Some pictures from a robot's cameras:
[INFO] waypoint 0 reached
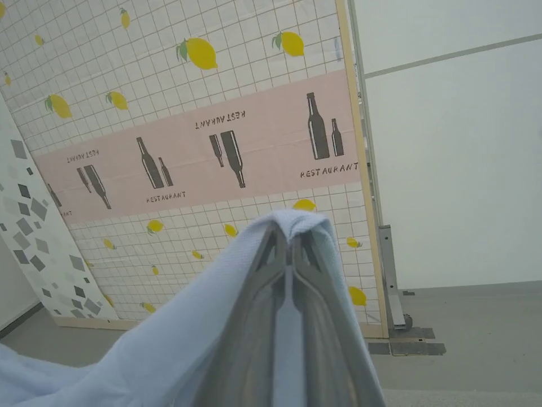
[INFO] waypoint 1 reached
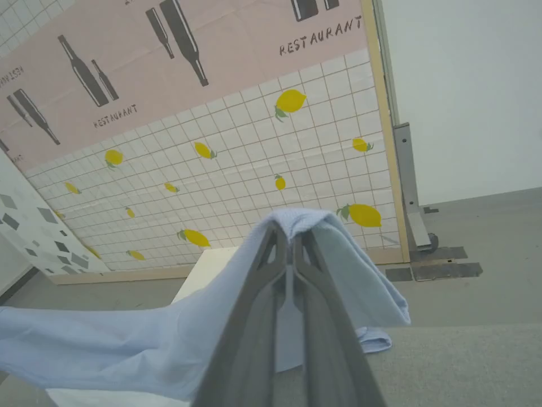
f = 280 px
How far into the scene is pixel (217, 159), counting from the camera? 30.8 inches
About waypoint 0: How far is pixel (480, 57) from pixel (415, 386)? 38.6 inches
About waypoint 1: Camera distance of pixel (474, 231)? 32.4 inches
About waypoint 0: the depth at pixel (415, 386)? 31.9 inches
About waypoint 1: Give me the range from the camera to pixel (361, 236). 31.6 inches
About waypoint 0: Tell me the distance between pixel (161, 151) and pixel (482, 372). 47.9 inches
